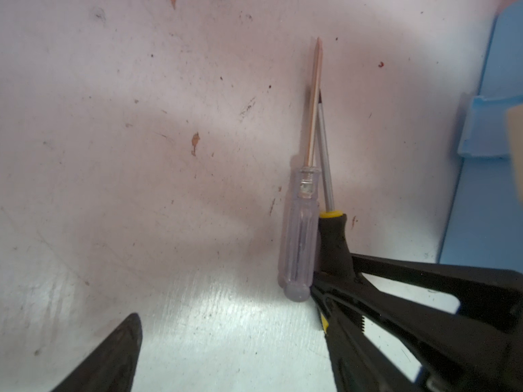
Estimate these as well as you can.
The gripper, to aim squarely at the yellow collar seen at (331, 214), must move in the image up.
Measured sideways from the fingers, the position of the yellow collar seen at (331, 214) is 7 cm to the right.
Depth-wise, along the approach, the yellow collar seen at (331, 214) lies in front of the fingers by 6 cm.
